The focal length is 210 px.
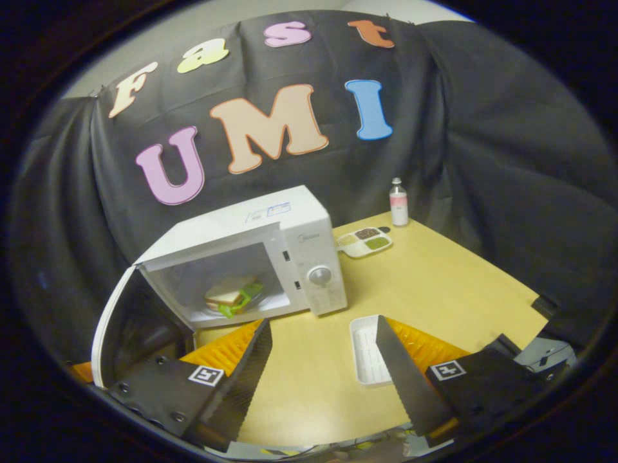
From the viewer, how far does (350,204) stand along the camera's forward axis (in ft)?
2.662

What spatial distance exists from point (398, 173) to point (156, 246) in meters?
0.881

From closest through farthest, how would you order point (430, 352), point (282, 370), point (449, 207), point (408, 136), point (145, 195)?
point (430, 352) → point (282, 370) → point (145, 195) → point (408, 136) → point (449, 207)

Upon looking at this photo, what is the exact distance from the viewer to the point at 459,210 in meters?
0.814

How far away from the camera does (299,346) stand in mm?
345

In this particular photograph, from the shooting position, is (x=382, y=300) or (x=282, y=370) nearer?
(x=282, y=370)

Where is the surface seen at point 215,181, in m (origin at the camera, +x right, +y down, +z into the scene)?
(-0.336, -0.207, 0.675)

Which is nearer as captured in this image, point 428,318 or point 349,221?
point 428,318

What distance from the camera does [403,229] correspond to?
2.235ft

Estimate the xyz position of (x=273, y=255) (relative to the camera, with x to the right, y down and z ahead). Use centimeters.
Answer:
(-6.3, 4.8, 35.6)

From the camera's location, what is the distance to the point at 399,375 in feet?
0.256

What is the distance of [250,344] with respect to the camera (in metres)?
0.100

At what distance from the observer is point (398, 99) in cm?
63.9

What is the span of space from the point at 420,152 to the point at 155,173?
109.6 cm

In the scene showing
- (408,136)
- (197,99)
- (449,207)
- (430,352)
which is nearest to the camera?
(430,352)

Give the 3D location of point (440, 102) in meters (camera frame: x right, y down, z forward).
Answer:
(0.589, -0.688, 0.625)

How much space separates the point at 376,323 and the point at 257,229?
293mm

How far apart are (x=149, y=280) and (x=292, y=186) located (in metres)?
0.580

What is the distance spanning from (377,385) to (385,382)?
15mm

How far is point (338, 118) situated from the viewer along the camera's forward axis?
65.8 centimetres

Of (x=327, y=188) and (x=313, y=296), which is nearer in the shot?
(x=313, y=296)

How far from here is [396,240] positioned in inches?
24.85

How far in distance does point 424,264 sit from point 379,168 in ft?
1.589
